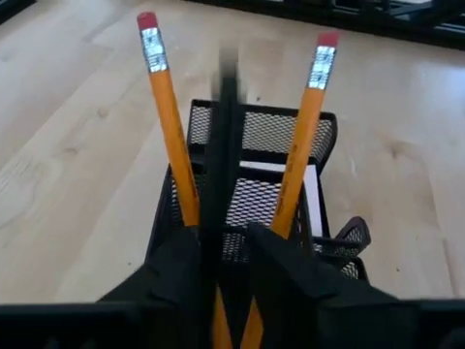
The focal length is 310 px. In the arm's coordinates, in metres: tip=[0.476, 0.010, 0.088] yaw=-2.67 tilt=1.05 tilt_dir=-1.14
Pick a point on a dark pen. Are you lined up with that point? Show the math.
Dark pen: at (222, 165)
Going straight down, the gripper lands at: (219, 232)
Offset right in the picture ≈ 0.001 m
Offset up in the picture ≈ 0.019 m
Picture right, in the arm's axes = (cos(yaw), sin(yaw)) = (cos(-2.67), sin(-2.67)) = (-0.891, -0.454)
Picture up, in the arm's axes = (-sin(yaw), cos(yaw)) = (0.454, -0.891)
Move = offset right × picture right + offset up × picture up = 0.001 × (-0.891, -0.454) + 0.019 × (0.454, -0.891) = (0.008, -0.017) m
Target = tip + move = (0.476, 0.010) + (0.008, -0.017) = (0.484, -0.007) m
Distance to move = √(0.008² + (-0.017)²) = 0.019 m
Lined up (within 0.02 m)? 0.019 < 0.02, so yes
